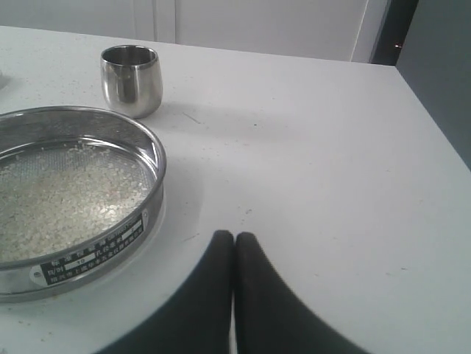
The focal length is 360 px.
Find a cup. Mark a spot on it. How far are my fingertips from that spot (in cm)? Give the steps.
Where the fingertips would meet: at (232, 259), depth: about 12.0 cm
Cup: at (130, 80), depth: about 45.5 cm
Forward = object depth - fingertip depth = 45.5 - 12.0 = 33.5 cm
Right of the fingertips: about -12.9 cm
Down from the fingertips: about -13.5 cm
Total distance = sqrt(forward^2 + right^2 + down^2) = sqrt(33.5^2 + (-12.9)^2 + (-13.5)^2) = 38.4 cm
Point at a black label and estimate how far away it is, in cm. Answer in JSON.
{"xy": [93, 254], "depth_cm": 28.0}
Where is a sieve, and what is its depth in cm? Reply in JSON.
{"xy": [151, 213], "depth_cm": 33.2}
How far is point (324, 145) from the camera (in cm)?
47.3
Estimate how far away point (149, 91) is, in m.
0.477
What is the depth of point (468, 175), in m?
0.438
